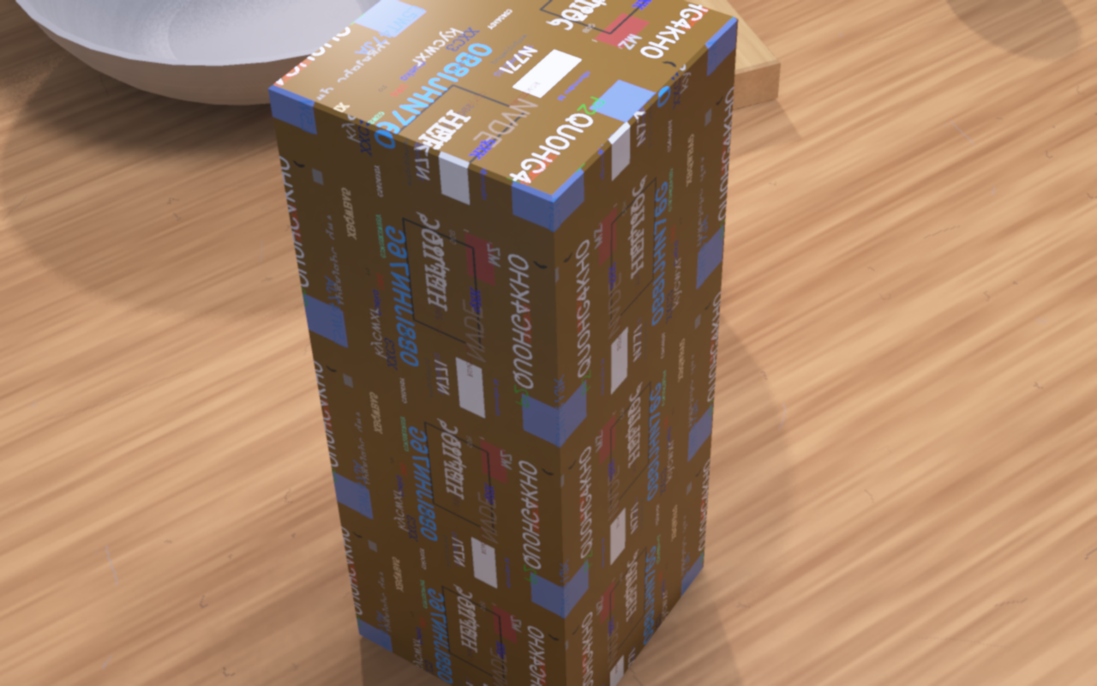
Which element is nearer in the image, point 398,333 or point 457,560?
point 398,333

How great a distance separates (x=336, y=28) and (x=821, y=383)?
259 mm

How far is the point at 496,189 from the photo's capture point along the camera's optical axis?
32.1 cm

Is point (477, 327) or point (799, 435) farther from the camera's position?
point (799, 435)

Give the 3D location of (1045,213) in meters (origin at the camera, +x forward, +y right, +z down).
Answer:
(0.590, 0.172, -0.045)

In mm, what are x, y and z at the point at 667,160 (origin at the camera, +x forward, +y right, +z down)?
(352, 24, -37)

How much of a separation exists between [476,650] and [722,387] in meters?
0.138

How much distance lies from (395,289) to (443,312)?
0.012 m

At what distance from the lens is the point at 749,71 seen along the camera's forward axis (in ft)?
2.054

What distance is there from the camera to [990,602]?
0.472 metres

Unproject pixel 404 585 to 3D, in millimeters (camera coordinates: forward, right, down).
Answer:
(436, -37, 62)

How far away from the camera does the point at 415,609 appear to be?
441 mm

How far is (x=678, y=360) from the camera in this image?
1.317 feet

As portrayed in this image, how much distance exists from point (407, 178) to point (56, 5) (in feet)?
1.200

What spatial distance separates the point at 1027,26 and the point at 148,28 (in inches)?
13.65

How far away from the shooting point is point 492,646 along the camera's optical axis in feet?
1.408

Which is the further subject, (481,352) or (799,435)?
(799,435)

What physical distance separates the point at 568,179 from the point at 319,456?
0.222 metres

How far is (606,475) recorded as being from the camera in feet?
1.278

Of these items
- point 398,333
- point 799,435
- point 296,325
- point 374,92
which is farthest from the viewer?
point 296,325

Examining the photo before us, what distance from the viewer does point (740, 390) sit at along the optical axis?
0.532m

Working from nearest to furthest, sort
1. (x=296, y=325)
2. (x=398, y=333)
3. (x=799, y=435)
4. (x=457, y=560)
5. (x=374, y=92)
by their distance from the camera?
(x=374, y=92) < (x=398, y=333) < (x=457, y=560) < (x=799, y=435) < (x=296, y=325)

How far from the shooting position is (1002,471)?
19.92 inches
